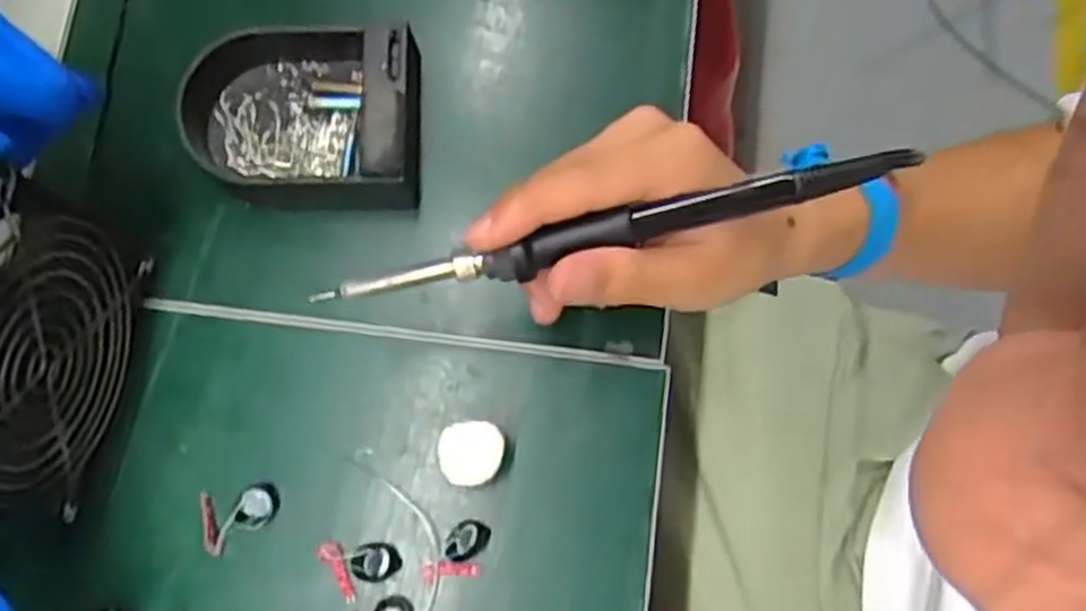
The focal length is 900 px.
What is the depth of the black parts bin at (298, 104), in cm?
39.8
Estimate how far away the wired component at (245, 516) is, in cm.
37.4
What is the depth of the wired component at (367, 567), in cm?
37.1
